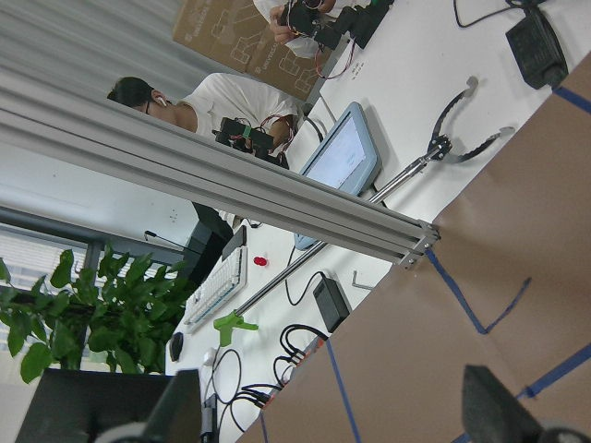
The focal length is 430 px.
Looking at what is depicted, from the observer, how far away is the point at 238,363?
44.54 inches

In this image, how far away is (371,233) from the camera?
0.524m

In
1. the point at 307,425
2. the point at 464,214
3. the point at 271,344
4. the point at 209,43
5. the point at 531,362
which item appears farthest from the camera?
the point at 209,43

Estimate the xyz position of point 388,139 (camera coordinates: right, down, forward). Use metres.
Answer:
(0.178, -0.160, 0.842)

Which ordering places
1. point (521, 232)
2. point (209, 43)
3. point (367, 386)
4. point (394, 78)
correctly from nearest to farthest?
1. point (521, 232)
2. point (367, 386)
3. point (394, 78)
4. point (209, 43)

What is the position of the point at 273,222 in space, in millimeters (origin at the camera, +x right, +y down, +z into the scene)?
(-27, 2, 481)

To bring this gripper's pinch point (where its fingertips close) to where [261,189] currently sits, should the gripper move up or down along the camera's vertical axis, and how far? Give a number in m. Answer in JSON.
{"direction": "up", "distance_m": 0.091}

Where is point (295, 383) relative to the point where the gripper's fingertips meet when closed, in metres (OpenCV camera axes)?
(-0.014, 0.225, 0.588)

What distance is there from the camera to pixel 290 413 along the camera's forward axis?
2.424 feet

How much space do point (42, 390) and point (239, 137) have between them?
0.743m

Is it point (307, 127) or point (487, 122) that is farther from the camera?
point (307, 127)

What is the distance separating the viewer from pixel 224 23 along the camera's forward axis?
2.632 metres

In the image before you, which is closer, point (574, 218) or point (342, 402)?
point (574, 218)

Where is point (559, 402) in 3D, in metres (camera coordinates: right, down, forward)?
(0.239, 0.165, 0.389)

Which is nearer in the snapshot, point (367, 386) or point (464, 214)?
point (464, 214)

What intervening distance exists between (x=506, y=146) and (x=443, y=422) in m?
0.329

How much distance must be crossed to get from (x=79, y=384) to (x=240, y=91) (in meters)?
1.025

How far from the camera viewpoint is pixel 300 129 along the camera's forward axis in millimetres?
1204

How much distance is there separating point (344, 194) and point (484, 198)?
0.171 meters

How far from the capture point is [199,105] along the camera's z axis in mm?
1517

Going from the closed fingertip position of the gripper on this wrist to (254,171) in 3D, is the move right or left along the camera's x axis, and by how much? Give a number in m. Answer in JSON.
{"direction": "left", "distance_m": 0.055}

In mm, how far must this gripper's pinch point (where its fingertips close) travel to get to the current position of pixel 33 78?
339

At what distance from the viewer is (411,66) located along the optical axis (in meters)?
0.847

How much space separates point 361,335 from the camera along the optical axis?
63.7 centimetres

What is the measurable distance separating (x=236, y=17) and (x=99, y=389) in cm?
234.2

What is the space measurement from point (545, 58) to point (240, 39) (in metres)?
2.442

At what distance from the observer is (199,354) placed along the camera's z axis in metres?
1.380
